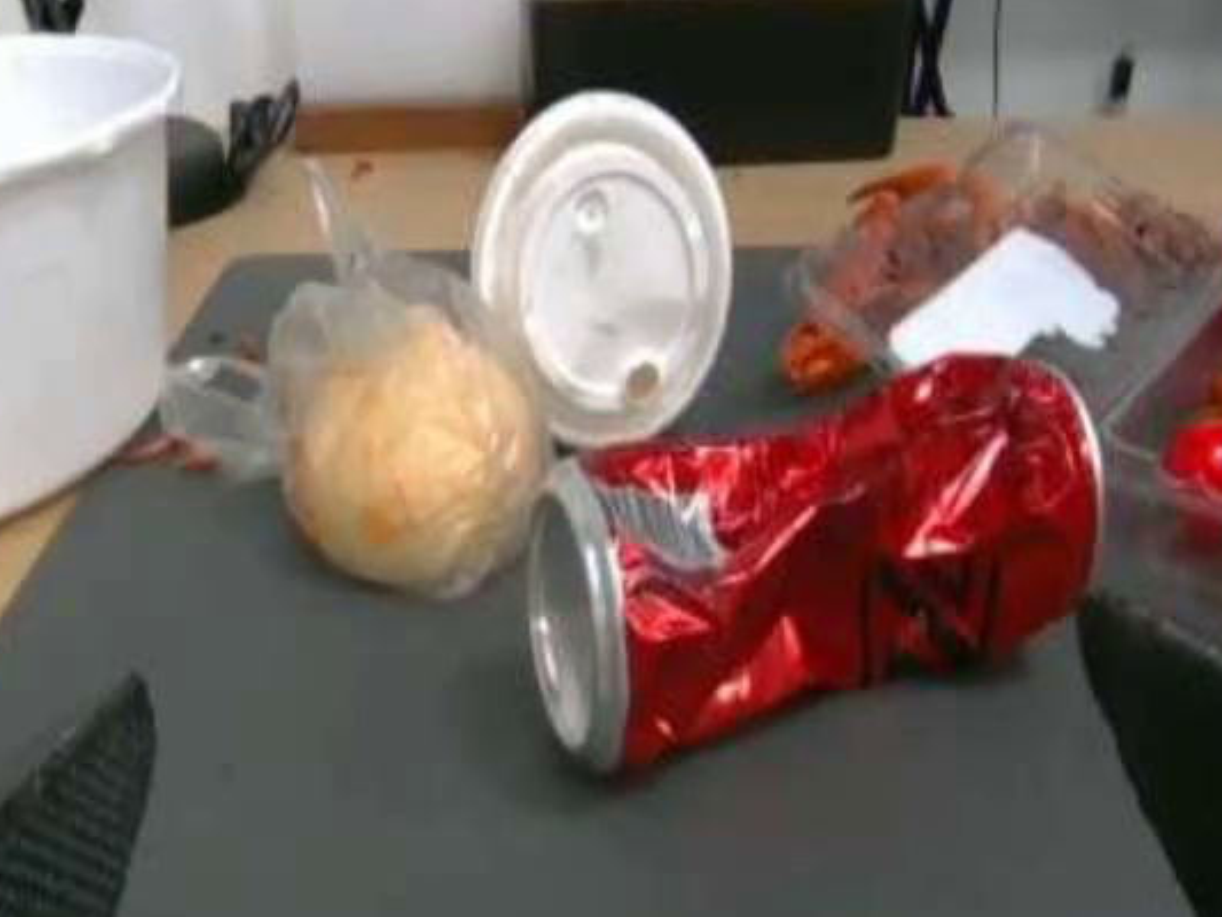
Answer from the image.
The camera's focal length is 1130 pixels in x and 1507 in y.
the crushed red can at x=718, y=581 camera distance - 254 millimetres
